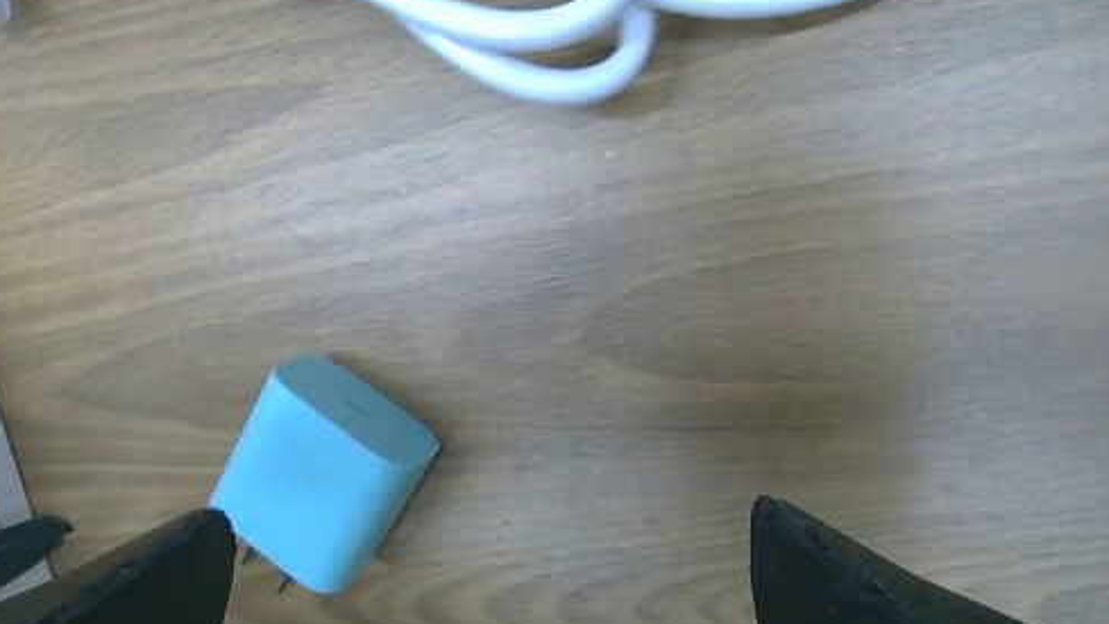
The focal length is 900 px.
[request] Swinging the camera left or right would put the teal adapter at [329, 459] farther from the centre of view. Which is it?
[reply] right
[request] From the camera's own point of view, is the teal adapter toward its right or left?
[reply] left
